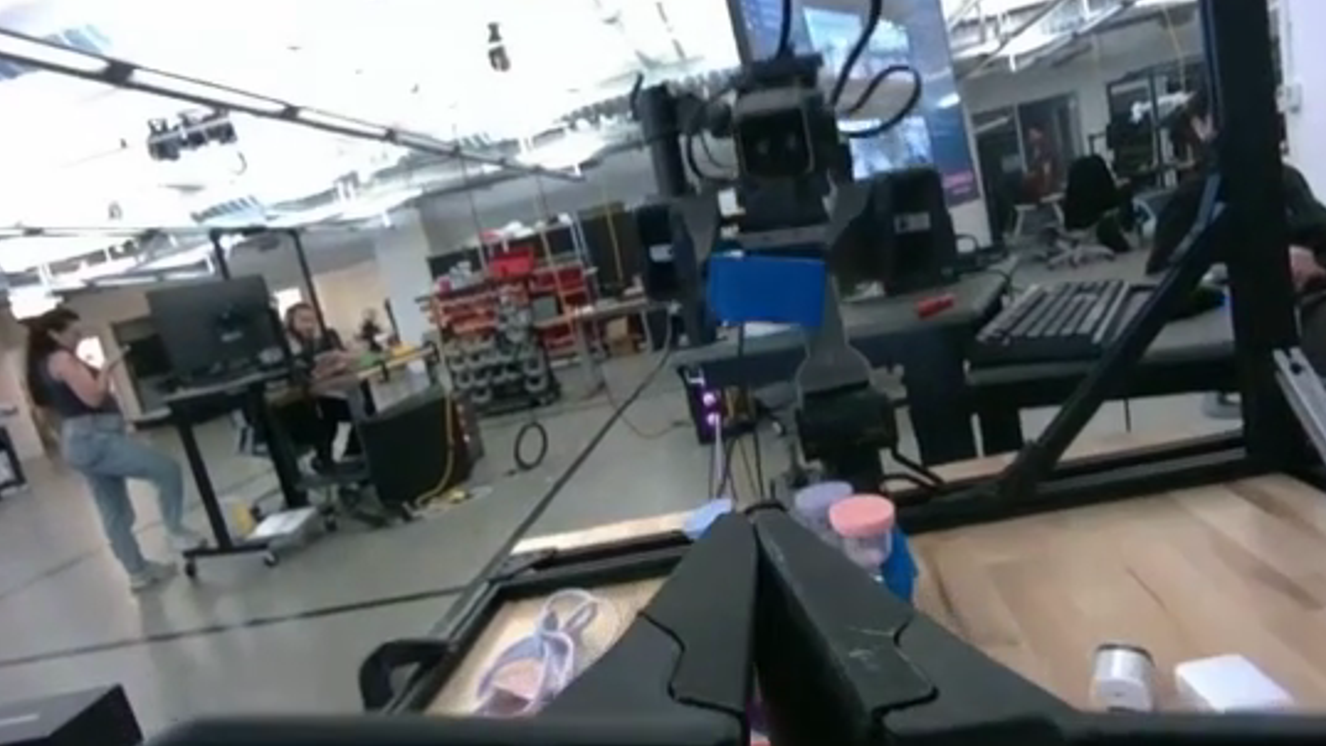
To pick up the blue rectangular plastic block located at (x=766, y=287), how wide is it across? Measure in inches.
1.3
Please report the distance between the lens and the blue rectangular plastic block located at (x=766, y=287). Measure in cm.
41.8
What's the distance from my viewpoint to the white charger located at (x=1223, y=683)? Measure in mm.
402
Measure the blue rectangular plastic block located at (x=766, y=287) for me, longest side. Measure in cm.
6.2
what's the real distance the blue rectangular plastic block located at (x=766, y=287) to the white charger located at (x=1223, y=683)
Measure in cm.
30.7
